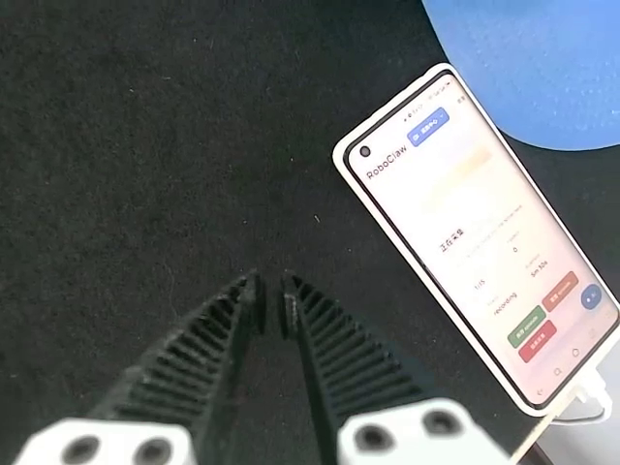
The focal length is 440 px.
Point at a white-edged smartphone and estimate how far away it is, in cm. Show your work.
Location: (475, 243)
Endpoints: (385, 106), (587, 372)
Size in the image = √((587 − 385)² + (372 − 106)²) = 334 px
Real size ≈ 16.5 cm
Distance = focal length × real size / size in the image = 440 × 16.5 / 334 = 21.7 cm
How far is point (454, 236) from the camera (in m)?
0.206
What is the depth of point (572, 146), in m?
0.220
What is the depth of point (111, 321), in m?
0.174
